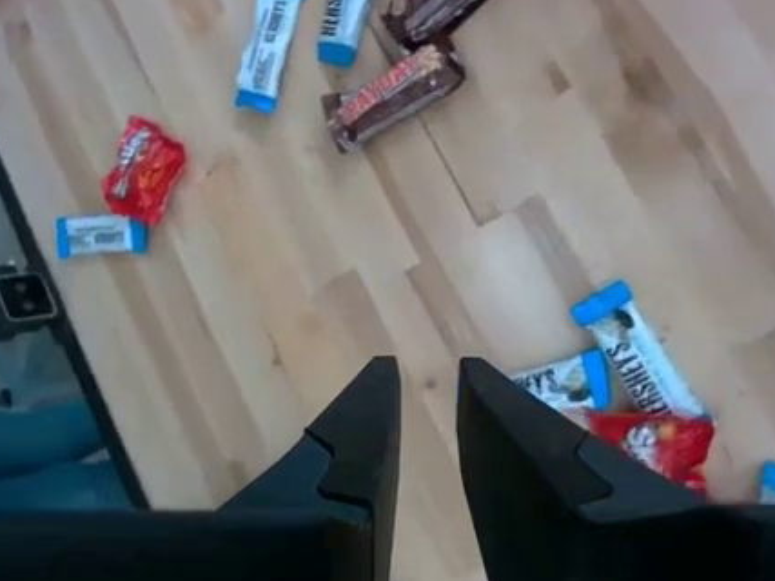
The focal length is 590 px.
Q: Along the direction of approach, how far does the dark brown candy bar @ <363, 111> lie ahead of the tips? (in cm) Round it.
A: 30 cm or so.
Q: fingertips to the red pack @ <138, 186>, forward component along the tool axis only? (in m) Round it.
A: Around 0.36 m forward.
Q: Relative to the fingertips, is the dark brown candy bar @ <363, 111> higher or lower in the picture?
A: The dark brown candy bar @ <363, 111> is higher in the picture.
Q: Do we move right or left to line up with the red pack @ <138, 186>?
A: Left!
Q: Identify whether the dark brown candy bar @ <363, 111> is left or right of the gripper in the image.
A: I'd say left.
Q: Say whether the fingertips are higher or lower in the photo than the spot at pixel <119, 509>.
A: The fingertips are higher in the photo.
